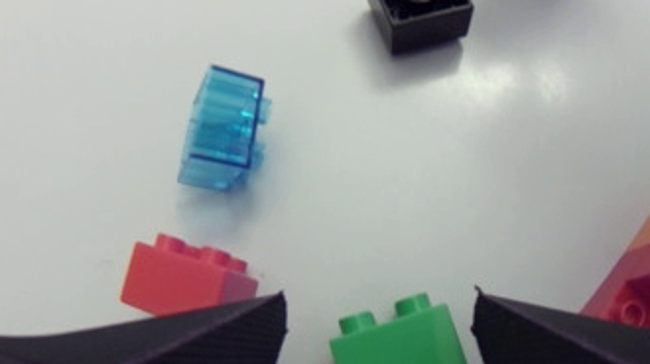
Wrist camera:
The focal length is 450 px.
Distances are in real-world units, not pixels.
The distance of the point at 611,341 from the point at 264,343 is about 83 millimetres.
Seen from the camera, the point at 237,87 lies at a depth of 138 millimetres.
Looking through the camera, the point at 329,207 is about 151 millimetres away.
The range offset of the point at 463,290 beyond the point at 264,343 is 25 millimetres.
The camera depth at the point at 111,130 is 174 millimetres.
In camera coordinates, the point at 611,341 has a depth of 56 millimetres.
